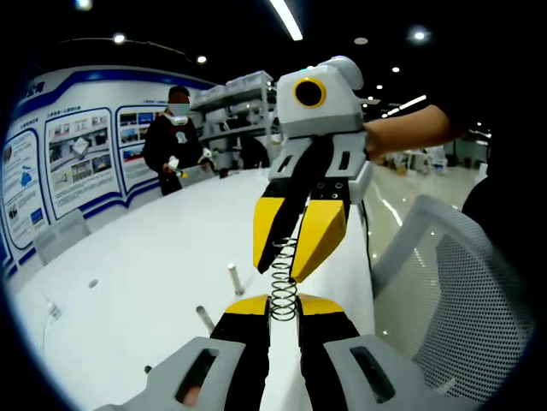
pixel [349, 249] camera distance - 36.3 cm
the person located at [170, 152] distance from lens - 119.7 cm
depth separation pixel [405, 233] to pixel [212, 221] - 35.2 cm
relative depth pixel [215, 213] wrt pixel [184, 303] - 40.4 cm
